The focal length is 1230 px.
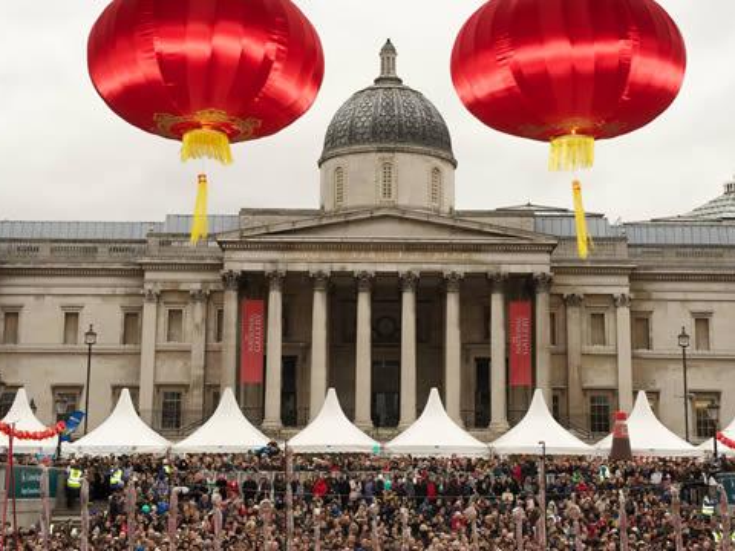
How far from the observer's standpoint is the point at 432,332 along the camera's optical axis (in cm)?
6298

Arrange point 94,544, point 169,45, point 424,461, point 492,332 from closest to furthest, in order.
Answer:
point 169,45
point 94,544
point 424,461
point 492,332

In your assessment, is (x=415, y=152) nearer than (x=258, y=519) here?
No

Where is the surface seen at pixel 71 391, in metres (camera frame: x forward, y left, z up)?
(63.80, 15.35, -5.99)

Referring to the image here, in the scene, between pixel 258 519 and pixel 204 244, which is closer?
pixel 258 519

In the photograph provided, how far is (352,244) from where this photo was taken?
58.4m

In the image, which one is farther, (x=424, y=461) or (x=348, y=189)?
(x=348, y=189)

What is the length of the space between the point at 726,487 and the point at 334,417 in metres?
14.9

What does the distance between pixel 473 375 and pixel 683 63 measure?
50031 mm

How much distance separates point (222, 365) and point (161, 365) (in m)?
4.51

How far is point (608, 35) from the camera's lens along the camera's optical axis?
11809 mm

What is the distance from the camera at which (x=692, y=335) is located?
64104mm

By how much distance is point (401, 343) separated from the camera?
2326 inches

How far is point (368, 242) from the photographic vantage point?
191 ft

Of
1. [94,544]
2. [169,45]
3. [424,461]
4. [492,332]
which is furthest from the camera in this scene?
[492,332]

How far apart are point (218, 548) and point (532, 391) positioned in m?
43.0

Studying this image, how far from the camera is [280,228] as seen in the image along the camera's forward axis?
58459 mm

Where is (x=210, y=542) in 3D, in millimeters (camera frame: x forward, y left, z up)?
(22343, 2848, -4850)

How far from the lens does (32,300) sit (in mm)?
64275

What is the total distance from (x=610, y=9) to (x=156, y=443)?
111 ft

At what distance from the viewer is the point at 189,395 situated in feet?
204

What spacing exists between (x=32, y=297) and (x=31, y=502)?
107ft

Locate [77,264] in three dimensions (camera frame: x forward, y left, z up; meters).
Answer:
(64.45, 15.18, 0.60)
